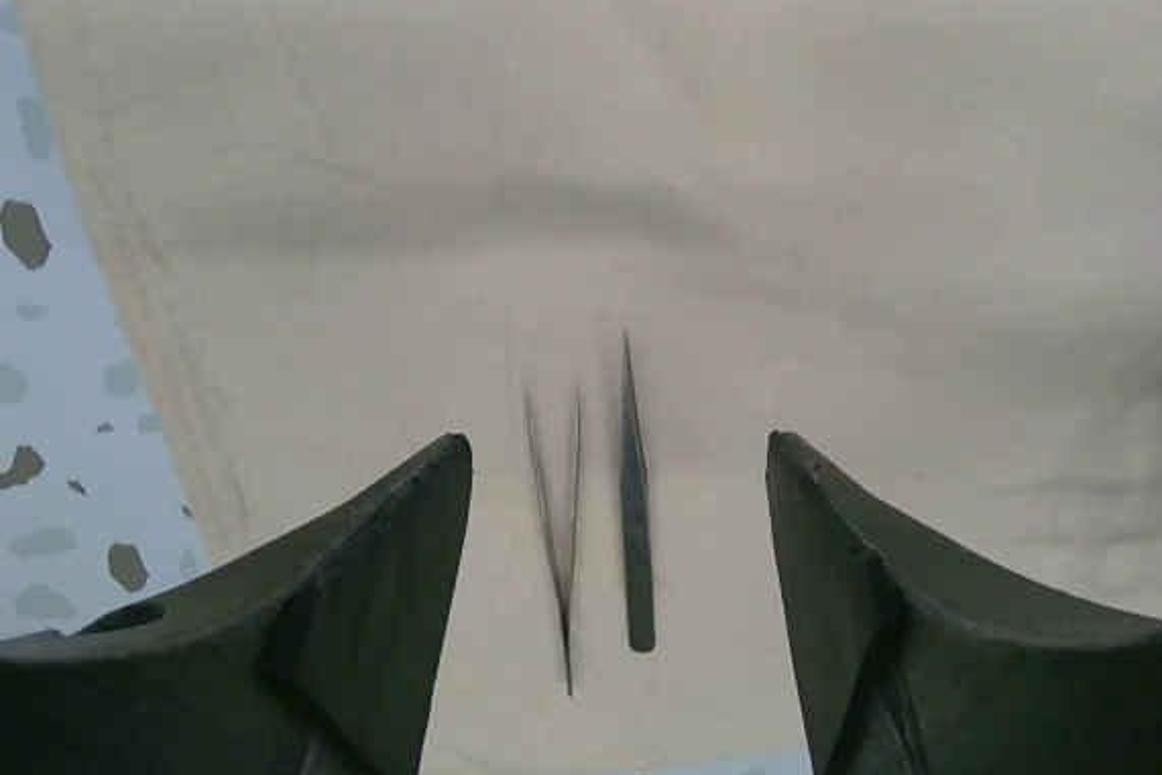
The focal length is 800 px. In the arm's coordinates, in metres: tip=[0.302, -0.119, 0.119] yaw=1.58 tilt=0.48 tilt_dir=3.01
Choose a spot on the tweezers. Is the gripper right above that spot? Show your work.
Tweezers: at (562, 578)
Going straight down, the gripper lands at: (609, 271)
Gap right in the picture ≈ -0.018 m
Gap up in the picture ≈ -0.116 m
Picture right, in the arm's axes = (cos(yaw), sin(yaw)) = (cos(1.58), sin(1.58)) = (-0.009, 1.000)
Picture up, in the arm's axes = (-sin(yaw), cos(yaw)) = (-1.000, -0.009)
Move = gap right · picture right + gap up · picture up = -0.018 · (-0.009, 1.000) + (-0.116) · (-1.000, -0.009) = (0.116, -0.017) m
Goal = tip + move = (0.302, -0.119) + (0.116, -0.017) = (0.418, -0.136) m
Distance to move = √(0.116² + (-0.017)²) = 0.117 m
Lined up (within 0.02 m)? 0.117 ≥ 0.02, so no
